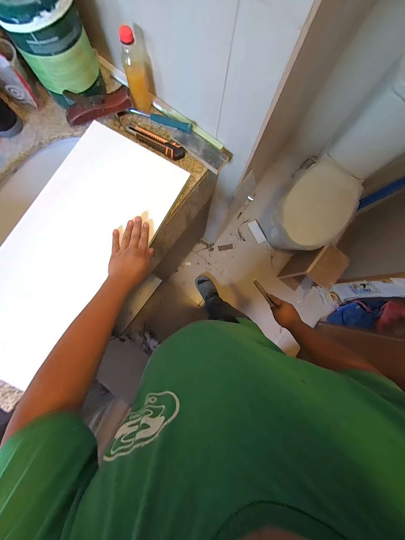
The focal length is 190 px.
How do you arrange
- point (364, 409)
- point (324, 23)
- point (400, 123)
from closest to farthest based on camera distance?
point (364, 409) → point (324, 23) → point (400, 123)

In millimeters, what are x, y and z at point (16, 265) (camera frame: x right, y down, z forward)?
(-486, -13, 498)

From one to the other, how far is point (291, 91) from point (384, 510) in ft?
4.919

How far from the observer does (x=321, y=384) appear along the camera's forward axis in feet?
0.693

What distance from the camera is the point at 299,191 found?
3.445 feet

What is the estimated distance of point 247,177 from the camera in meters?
0.702

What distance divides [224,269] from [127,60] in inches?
45.77

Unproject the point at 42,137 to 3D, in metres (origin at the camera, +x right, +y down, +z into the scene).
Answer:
(-0.473, -0.392, 0.566)

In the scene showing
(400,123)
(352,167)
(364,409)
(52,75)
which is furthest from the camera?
(352,167)

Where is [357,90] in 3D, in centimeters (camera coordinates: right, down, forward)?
(78.9, -91.3, 97.1)

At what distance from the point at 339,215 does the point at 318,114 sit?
65.3 centimetres

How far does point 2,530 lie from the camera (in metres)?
0.166

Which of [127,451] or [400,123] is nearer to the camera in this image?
[127,451]

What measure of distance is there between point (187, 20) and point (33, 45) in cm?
34.8

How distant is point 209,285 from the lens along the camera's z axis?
1.375 m

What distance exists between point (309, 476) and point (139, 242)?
468mm

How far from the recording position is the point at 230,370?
0.253 metres

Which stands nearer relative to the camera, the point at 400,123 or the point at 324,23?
the point at 324,23

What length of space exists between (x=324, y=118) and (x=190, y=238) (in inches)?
43.10

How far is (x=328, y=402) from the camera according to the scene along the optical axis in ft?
0.609

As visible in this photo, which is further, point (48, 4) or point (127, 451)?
point (48, 4)

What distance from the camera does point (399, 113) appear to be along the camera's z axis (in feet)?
2.984

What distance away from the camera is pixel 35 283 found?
1.747ft
